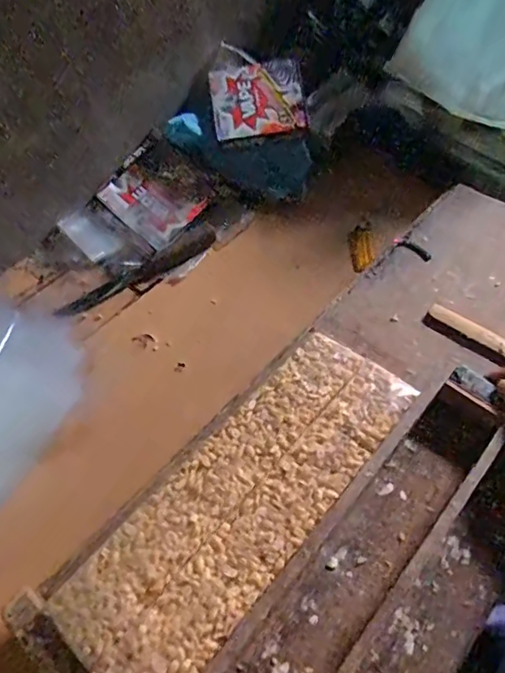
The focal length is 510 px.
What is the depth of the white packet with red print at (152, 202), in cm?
77.9
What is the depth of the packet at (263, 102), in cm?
77.4
